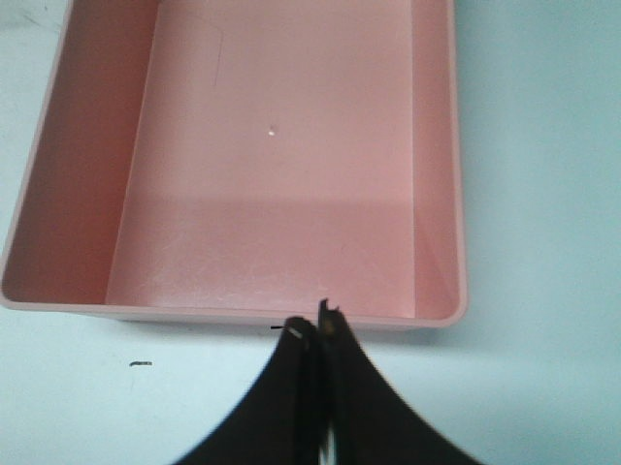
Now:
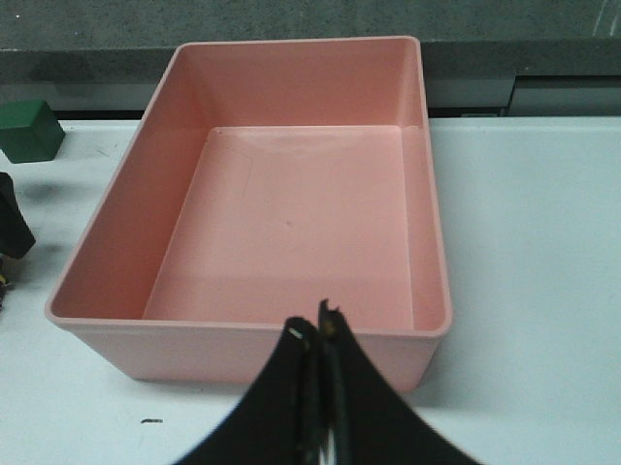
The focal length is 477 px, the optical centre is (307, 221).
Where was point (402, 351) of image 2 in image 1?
[408, 329]
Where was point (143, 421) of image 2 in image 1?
[131, 364]
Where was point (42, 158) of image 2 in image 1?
out of view
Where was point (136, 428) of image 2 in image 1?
[125, 372]
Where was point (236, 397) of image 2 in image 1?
[227, 338]
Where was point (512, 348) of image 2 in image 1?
[520, 280]
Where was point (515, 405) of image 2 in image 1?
[516, 342]
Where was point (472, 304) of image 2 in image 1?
[480, 229]
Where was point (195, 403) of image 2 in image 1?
[185, 344]
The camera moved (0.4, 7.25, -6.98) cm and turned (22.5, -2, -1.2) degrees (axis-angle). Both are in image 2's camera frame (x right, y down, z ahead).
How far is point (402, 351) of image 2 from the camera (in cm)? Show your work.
In image 1: (408, 329)
Lens distortion: small
Corrected for the turn = (408, 329) rotated by (-22.5, 2, 1.2) degrees = (442, 563)
Disparity in y = 563 - 351 = 212 px
Pixels from centre = 563 - 221 = 342 px
Depth = (focal length × move down - pixels from centre × move ahead) / disparity = (477 × 7.25 - 342 × (-6.98)) / 212 = (3458.25 - (-2387.16)) / 212 = 5845.41 / 212 = 27.6 cm
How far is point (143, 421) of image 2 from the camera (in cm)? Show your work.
In image 1: (131, 364)
Lens distortion: small
Corrected for the turn = (131, 364) rotated by (-22.5, 2, 1.2) degrees = (106, 601)
Disparity in y = 601 - 421 = 180 px
Pixels from centre = 601 - 221 = 380 px
Depth = (focal length × move down - pixels from centre × move ahead) / disparity = (477 × 7.25 - 380 × (-6.98)) / 180 = (3458.25 - (-2652.4)) / 180 = 6110.65 / 180 = 33.9 cm
